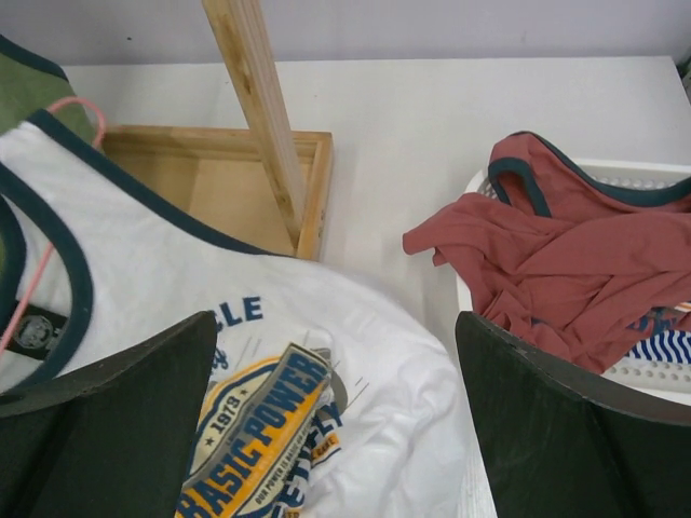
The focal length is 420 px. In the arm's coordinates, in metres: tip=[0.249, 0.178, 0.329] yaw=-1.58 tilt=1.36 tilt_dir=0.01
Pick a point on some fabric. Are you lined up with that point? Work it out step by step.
Fabric: at (414, 418)
Spot straight below the gripper: (363, 423)
Offset right in the image ≈ 0.049 m
Offset up in the image ≈ 0.006 m
Image right, in the arm's axes = (cos(yaw), sin(yaw)) = (cos(-1.58), sin(-1.58)) = (-0.009, -1.000)
Image up, in the arm's axes = (-sin(yaw), cos(yaw)) = (1.000, -0.009)
Move = offset right · image right + offset up · image up = 0.049 · (-0.009, -1.000) + 0.006 · (1.000, -0.009) = (0.006, -0.049) m
Target = tip + move = (0.249, 0.178) + (0.006, -0.049) = (0.255, 0.129) m
Distance to move = √(0.006² + (-0.049)²) = 0.049 m
Lined up (within 0.02 m)? 0.049 ≥ 0.02, so no
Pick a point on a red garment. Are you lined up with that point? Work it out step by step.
Red garment: at (569, 280)
Spot straight below the gripper: (363, 423)
Offset right in the image ≈ 0.215 m
Offset up in the image ≈ 0.136 m
Image right, in the arm's axes = (cos(yaw), sin(yaw)) = (cos(-1.58), sin(-1.58)) = (-0.009, -1.000)
Image up, in the arm's axes = (-sin(yaw), cos(yaw)) = (1.000, -0.009)
Move = offset right · image right + offset up · image up = 0.215 · (-0.009, -1.000) + 0.136 · (1.000, -0.009) = (0.134, -0.216) m
Target = tip + move = (0.249, 0.178) + (0.134, -0.216) = (0.383, -0.038) m
Distance to move = √(0.134² + (-0.216)²) = 0.254 m
Lined up (within 0.02 m)? 0.254 ≥ 0.02, so no
